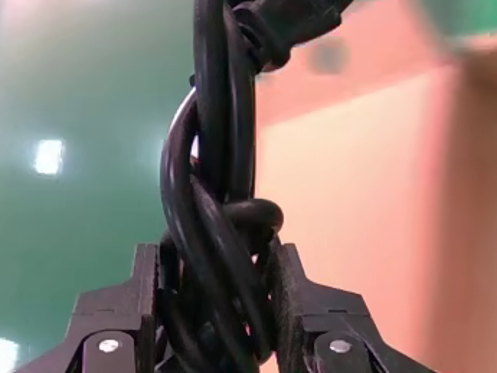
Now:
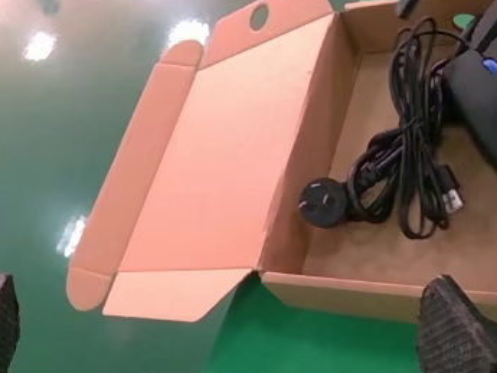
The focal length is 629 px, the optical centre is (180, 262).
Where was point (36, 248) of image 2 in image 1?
hidden
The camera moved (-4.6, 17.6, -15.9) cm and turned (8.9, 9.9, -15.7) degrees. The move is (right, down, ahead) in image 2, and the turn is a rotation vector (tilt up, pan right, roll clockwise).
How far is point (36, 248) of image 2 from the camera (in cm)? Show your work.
Match in image 1: hidden, so can't triangulate
Depth by eye ≈ 174.6 cm
